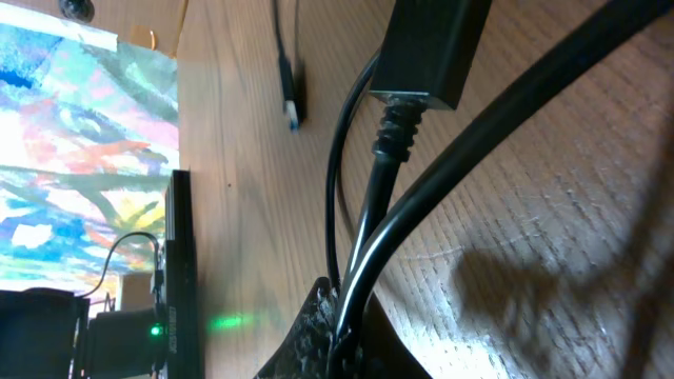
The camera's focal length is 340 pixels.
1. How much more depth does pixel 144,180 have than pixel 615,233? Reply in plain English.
I'd say 93.3cm.
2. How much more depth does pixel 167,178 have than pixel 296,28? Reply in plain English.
I'd say 81.5cm.
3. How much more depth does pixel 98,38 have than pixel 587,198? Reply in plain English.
I'd say 57.1cm.
